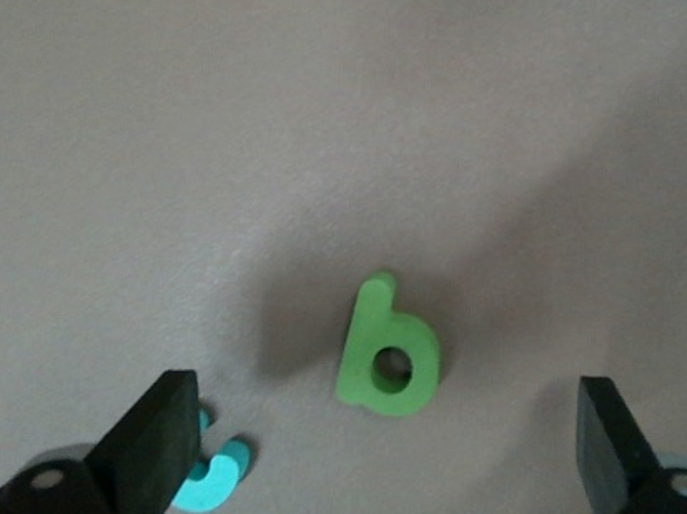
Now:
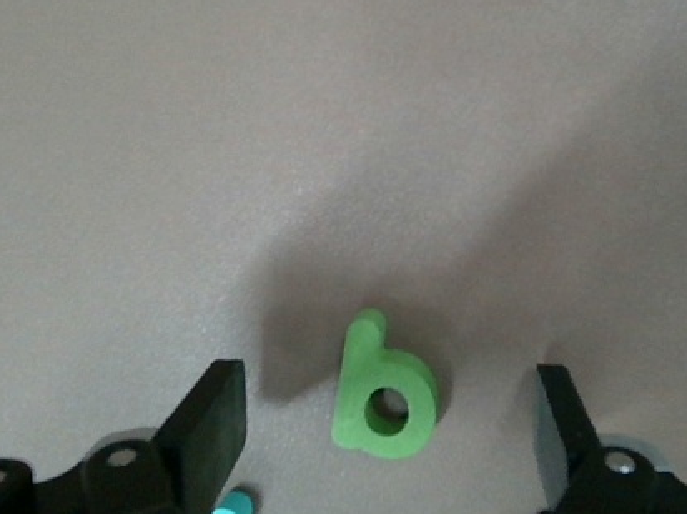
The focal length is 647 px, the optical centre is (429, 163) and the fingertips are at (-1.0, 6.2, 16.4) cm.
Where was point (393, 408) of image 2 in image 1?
[397, 367]
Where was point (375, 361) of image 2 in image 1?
[383, 322]
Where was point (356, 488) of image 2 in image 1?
[354, 443]
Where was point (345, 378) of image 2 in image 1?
[353, 336]
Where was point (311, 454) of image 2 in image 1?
[312, 408]
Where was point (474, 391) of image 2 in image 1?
[479, 356]
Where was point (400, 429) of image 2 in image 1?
[402, 388]
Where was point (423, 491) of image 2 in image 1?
[420, 449]
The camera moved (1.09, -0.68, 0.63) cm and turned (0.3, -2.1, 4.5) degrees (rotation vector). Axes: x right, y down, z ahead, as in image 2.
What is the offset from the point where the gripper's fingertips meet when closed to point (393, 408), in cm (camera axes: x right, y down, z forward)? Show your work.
Match in image 1: (397, 367)
Lens distortion: small
With the camera's turn undone = (397, 367) rotated by (-0.3, 2.1, -4.5) degrees = (437, 372)
Disparity in x = 437 - 393 = 44 px
Pixels from centre = 437 - 429 = 8 px
Depth = (focal length * move right - pixels from centre * move ahead) / disparity = (647 * 1.09 - 8 * 0.63) / 44 = (705.23 - 5.04) / 44 = 700.19 / 44 = 15.9 cm
Right of the camera = (x - centre x) * depth / focal length = (393 - 429) * 15.9 / 647 = -0.9 cm
Down from the camera = (y - centre y) * depth / focal length = (408 - 163) * 15.9 / 647 = 6.0 cm
Offset = (right, down, depth) - fingertips = (-0.9, 6.0, 15.9) - (-1.0, 6.2, 16.4) = (0.1, -0.2, -0.5) cm
Between the fingers? yes
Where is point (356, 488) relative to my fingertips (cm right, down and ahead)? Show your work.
Match in image 1: (354, 443)
Lens distortion: small
With the camera's turn undone = (354, 443) rotated by (-0.3, 2.1, -4.5) degrees = (400, 450)
Disparity in x = 400 - 356 = 44 px
Pixels from centre = 400 - 429 = -29 px
Depth = (focal length * move right - pixels from centre * move ahead) / disparity = (647 * 1.09 - (-29) * 0.63) / 44 = (705.23 - (-18.27)) / 44 = 723.5 / 44 = 16.4 cm
Right of the camera = (x - centre x) * depth / focal length = (356 - 429) * 16.4 / 647 = -1.9 cm
Down from the camera = (y - centre y) * depth / focal length = (488 - 163) * 16.4 / 647 = 8.2 cm
Offset = (right, down, depth) - fingertips = (-1.9, 8.2, 16.4) - (-1.0, 6.2, 16.4) = (-0.9, 2.0, 0.0) cm
Between the fingers? no
